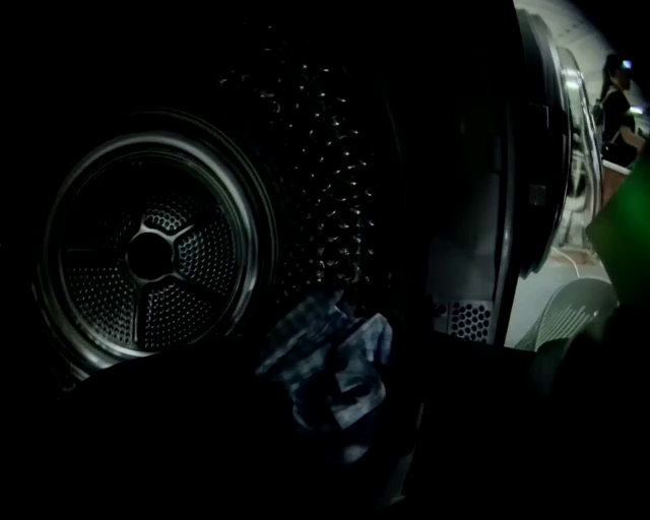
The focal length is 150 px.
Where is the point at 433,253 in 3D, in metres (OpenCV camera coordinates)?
(0.094, -0.006, 0.124)

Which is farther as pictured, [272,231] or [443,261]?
[272,231]

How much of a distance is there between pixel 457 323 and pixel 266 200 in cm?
42.1

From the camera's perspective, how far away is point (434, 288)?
121mm

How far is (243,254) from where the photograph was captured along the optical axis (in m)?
0.35

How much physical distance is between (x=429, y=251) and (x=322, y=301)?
161 mm

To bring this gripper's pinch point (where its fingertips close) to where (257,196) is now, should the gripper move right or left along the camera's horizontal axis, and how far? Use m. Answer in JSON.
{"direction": "left", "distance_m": 0.180}

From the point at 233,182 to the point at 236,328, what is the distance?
343 millimetres

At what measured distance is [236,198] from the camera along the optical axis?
30.9 cm

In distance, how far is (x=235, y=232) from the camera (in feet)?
1.09

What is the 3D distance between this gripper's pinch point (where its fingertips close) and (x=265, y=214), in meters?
0.35

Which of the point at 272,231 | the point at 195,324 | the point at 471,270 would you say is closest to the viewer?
the point at 471,270

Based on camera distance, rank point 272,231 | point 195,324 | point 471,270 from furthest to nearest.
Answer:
1. point 272,231
2. point 195,324
3. point 471,270

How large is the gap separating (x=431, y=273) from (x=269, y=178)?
1.225ft

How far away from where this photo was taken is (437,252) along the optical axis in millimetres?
121

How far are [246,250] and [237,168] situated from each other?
0.20 m

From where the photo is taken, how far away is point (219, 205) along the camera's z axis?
29.6 cm

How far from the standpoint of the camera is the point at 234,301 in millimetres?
339

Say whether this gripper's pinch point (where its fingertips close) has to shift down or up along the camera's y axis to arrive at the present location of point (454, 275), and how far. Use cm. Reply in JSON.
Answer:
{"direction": "up", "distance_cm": 4.0}

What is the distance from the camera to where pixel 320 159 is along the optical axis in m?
0.23

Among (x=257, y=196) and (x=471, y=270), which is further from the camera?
(x=257, y=196)

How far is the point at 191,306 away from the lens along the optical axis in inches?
10.14

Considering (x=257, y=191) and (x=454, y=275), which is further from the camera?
(x=257, y=191)

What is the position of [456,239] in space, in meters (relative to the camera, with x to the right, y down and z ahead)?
(0.108, -0.017, 0.107)

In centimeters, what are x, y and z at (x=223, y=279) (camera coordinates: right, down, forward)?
(-25.1, 4.8, 32.3)

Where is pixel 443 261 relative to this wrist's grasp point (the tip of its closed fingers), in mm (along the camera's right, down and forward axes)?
(92, -52, 7)

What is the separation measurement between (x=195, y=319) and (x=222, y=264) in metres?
0.14
